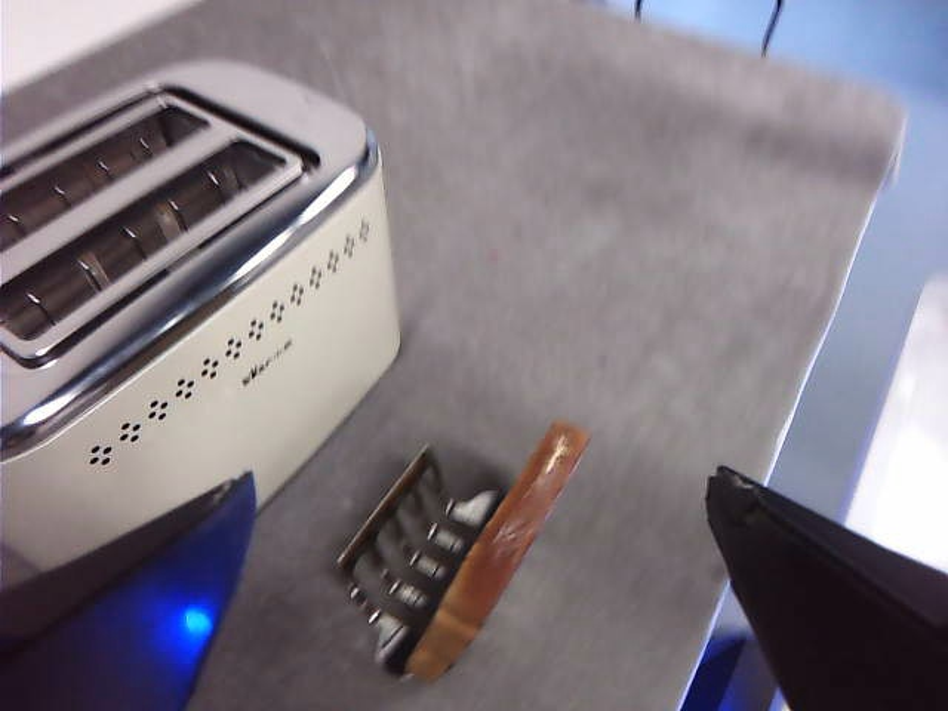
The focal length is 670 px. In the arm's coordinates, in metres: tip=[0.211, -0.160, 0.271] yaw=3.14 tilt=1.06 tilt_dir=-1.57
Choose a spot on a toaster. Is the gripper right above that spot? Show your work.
Toaster: pixel (199, 314)
Spot straight below the gripper: below the image
Error right in the image ≈ -0.116 m
Error up in the image ≈ 0.126 m
Image right, in the arm's axes = (cos(yaw), sin(yaw)) = (cos(3.14), sin(3.14)) = (-1.000, 0.002)
Image up, in the arm's axes = (-sin(yaw), cos(yaw)) = (-0.002, -1.000)
Move = error right · image right + error up · image up = -0.116 · (-1.000, 0.002) + 0.126 · (-0.002, -1.000) = (0.116, -0.126) m
New position = tip + move = (0.211, -0.160) + (0.116, -0.126) = (0.327, -0.286) m
Length of the move = √(0.116² + (-0.126)²) = 0.171 m
Lined up (within 0.02 m)? 0.171 ≥ 0.02, so no
